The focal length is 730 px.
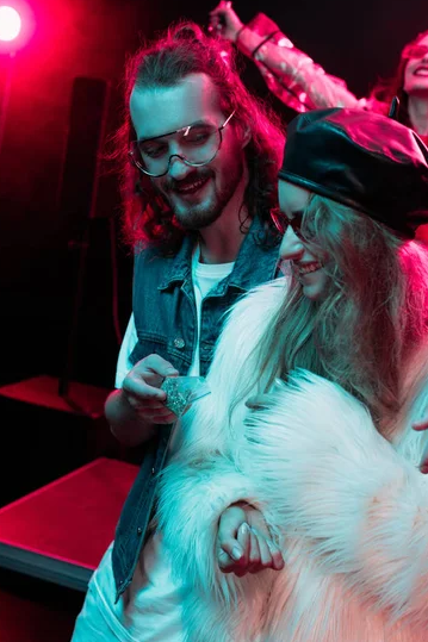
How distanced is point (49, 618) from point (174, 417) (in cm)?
195

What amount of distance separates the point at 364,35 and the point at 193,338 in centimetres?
171

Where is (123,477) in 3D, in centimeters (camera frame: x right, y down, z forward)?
(-35, 60, 280)

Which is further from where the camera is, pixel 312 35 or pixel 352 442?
pixel 312 35

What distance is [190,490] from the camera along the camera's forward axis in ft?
3.80

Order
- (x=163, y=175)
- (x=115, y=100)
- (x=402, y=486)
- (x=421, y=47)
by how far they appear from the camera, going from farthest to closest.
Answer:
(x=115, y=100)
(x=421, y=47)
(x=163, y=175)
(x=402, y=486)

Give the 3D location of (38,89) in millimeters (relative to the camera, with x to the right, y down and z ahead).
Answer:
(-769, -1014, 3219)

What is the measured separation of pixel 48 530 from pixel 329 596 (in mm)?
1384

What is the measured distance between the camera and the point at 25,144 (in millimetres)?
3276

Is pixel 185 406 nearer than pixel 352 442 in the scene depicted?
No

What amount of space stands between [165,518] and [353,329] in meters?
0.45

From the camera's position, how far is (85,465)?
3016 mm

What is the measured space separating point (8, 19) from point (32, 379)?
1.56 metres

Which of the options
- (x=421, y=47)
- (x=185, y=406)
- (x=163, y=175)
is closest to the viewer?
(x=185, y=406)

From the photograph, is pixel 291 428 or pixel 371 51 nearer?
pixel 291 428

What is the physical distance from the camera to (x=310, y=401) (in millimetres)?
1080

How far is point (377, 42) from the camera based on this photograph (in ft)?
8.93

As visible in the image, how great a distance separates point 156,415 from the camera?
131 cm

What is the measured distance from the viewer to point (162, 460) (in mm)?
1489

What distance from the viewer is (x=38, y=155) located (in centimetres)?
325

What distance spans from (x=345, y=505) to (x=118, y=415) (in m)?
0.61

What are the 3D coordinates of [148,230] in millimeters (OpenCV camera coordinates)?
(-155, -214, 1729)

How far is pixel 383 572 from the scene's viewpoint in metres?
1.01
